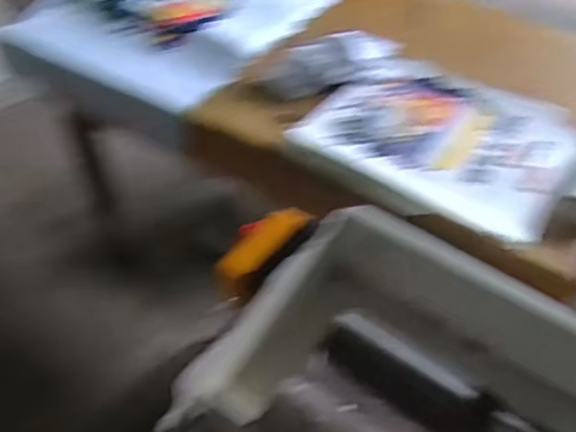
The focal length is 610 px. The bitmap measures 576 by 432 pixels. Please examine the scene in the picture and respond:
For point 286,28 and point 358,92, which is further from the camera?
point 286,28

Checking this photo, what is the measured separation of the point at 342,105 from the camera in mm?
1115

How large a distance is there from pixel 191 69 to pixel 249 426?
791mm

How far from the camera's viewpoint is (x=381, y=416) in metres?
1.476

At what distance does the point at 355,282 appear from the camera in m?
0.767

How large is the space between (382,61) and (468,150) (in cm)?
26.0

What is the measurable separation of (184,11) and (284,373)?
91.9 centimetres

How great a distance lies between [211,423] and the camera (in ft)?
2.020

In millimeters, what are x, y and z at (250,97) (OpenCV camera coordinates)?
(-70, -220, 1142)

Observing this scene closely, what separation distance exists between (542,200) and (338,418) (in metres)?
0.823

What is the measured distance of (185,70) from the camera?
121.0cm

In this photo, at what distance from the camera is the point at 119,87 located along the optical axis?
1182 mm

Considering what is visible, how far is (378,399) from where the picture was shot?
1.494 metres

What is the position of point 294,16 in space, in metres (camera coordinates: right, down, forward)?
(0.015, -0.422, 1.295)

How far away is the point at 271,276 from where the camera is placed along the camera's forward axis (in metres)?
0.668

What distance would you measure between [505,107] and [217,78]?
1.776ft

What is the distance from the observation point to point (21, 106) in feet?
7.943

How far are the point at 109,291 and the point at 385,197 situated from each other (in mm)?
1259

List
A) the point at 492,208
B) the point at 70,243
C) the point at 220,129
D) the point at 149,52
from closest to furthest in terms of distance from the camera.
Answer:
the point at 492,208, the point at 220,129, the point at 149,52, the point at 70,243

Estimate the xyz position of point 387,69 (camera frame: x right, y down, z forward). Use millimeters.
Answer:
(194, -285, 1186)

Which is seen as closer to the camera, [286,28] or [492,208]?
[492,208]

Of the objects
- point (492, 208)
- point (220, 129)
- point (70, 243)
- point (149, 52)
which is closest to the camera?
point (492, 208)

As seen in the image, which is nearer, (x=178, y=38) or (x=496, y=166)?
(x=496, y=166)
